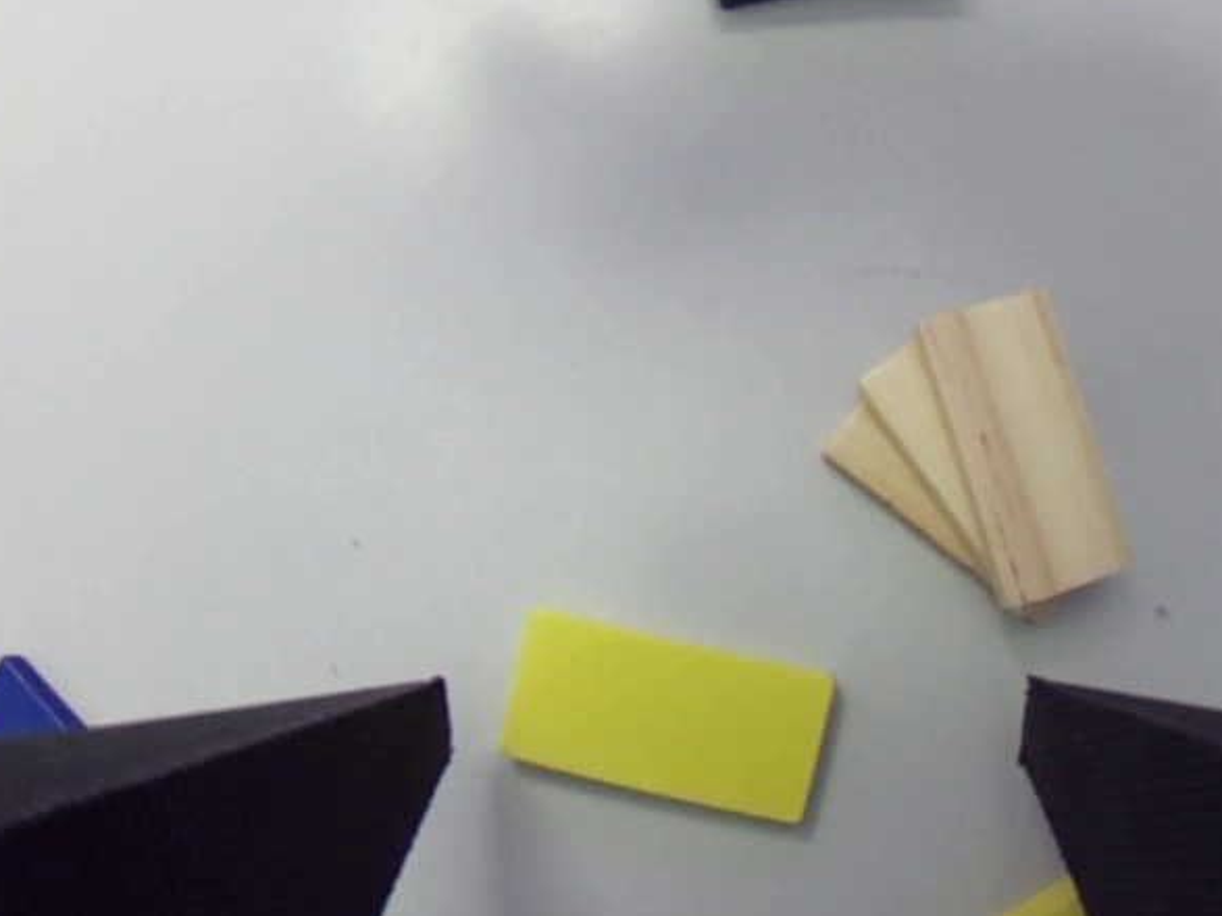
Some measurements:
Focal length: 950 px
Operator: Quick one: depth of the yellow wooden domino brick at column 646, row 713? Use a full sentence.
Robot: From where the picture was taken, the yellow wooden domino brick at column 646, row 713 is about 5 in away.
